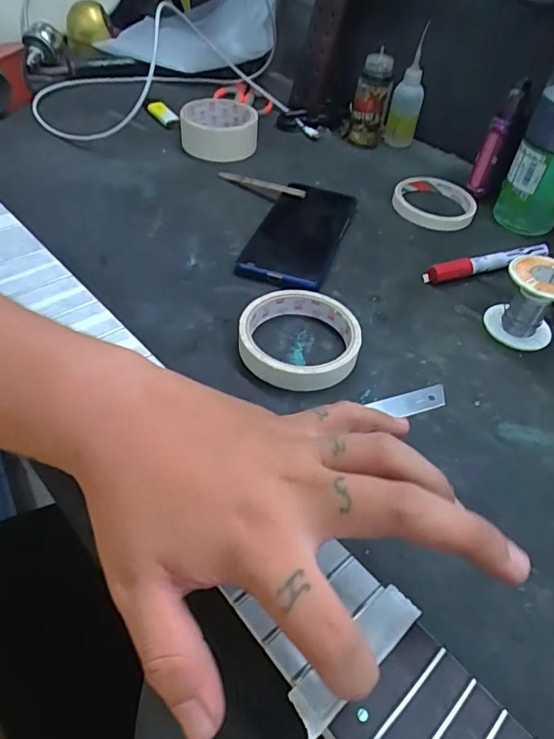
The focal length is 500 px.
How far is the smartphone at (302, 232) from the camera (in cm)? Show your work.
Edges: (317, 187), (273, 285)
Real size parallel to the image plane ≈ 10.4 cm
Apparent size = √((317 - 273)² + (285 - 187)²) = 107 px
Depth = focal length · real size / apparent size = 500 · 10.4 / 107 = 48.6 cm
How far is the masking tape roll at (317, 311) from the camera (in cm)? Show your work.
Edges: (238, 340), (361, 340)
Real size parallel to the image plane ≈ 9.4 cm
Apparent size = 361 - 238 = 123 px
Depth = focal length · real size / apparent size = 500 · 9.4 / 123 = 38.2 cm
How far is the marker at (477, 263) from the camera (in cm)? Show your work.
Edges: (422, 278), (548, 248)
Real size parallel to the image plane ≈ 12.1 cm
Apparent size = √((548 - 422)² + (278 - 248)²) = 130 px
Depth = focal length · real size / apparent size = 500 · 12.1 / 130 = 46.5 cm
